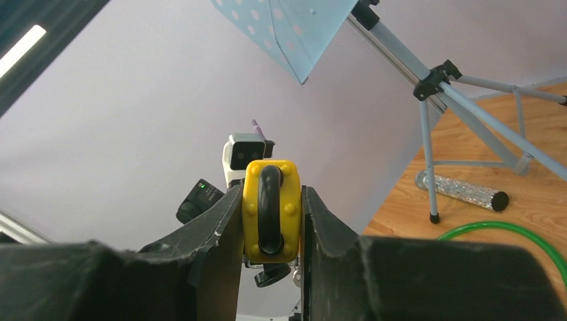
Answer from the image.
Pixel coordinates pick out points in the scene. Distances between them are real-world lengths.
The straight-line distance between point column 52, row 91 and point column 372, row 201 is 37 in.
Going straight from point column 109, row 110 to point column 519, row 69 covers 40 in.
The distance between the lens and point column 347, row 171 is 35 in.
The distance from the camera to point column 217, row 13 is 31 in.
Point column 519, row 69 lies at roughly 27 in from the camera.
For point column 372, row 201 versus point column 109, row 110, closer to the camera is point column 109, row 110.
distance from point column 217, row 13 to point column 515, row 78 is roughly 31 in
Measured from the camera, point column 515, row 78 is 28 in away.
